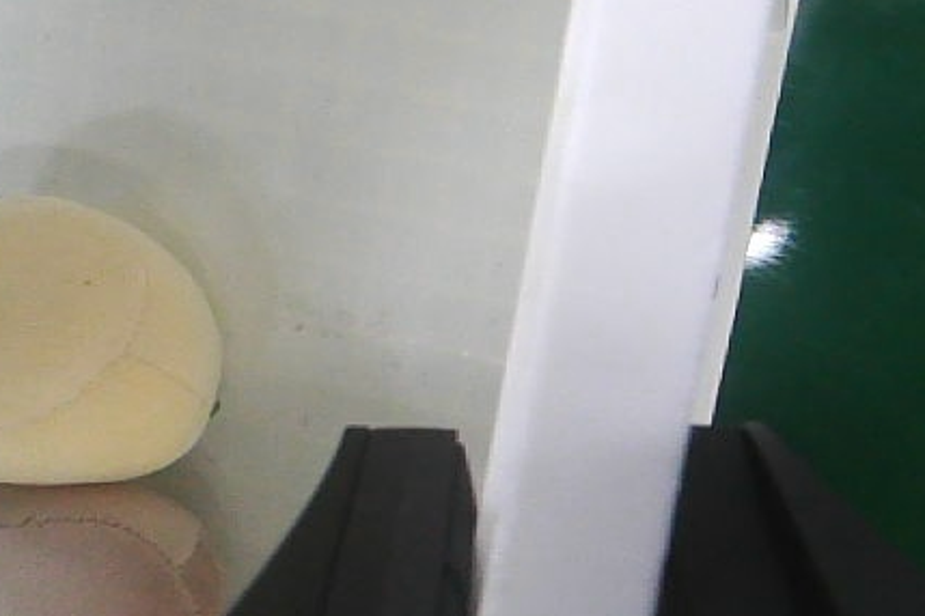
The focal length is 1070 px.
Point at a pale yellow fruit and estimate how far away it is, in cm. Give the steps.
Position in the image: (44, 343)
Edge pixels: (44, 199), (44, 483)
Span in pixels = 483 - 199 = 284 px
Real span ≈ 7.2 cm
Distance from the camera = focal length · real span / span in pixels = 1070 · 7.2 / 284 = 27.1 cm
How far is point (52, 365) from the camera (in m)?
0.26
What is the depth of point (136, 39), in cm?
33.6
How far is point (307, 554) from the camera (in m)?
0.09
